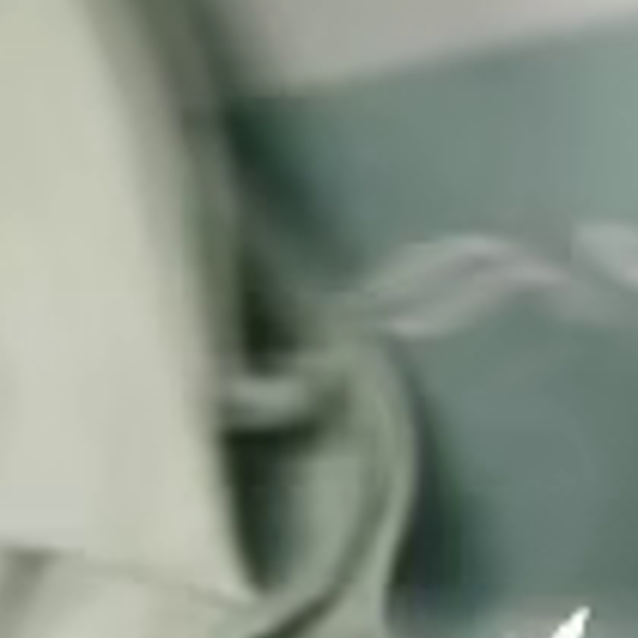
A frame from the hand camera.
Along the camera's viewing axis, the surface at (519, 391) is 0.126 meters out.
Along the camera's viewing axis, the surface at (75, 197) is 0.128 meters out.
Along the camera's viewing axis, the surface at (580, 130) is 0.109 meters out.
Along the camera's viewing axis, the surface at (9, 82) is 0.127 meters out.
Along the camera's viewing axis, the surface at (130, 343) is 0.132 meters out.
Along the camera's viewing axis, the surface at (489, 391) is 0.129 meters out.
